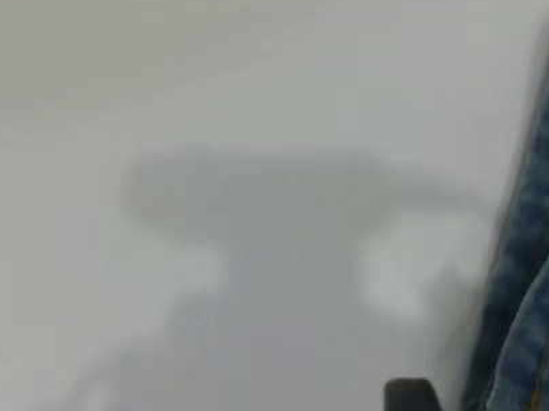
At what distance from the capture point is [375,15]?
295mm

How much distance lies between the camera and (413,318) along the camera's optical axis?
271 mm

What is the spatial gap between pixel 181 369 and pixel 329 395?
48mm

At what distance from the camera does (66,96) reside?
0.289 meters

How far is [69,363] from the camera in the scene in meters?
0.269

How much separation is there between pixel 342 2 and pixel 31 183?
4.86 inches

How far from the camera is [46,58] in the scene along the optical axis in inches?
11.51

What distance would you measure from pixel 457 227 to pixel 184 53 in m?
0.112

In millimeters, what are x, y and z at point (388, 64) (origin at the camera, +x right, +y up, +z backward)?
(40, 49, -290)

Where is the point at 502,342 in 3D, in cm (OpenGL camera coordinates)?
(7.5, -4.5, -26.7)

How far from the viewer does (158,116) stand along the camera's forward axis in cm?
28.7

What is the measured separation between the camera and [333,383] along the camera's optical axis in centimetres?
26.6

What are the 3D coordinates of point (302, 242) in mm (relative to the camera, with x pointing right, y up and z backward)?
(9, -12, -277)

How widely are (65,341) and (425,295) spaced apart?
11.8 cm

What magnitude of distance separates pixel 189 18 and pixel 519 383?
0.166 m

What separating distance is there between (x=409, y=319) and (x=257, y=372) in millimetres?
53

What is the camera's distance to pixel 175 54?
0.292 metres

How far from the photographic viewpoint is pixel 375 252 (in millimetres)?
276
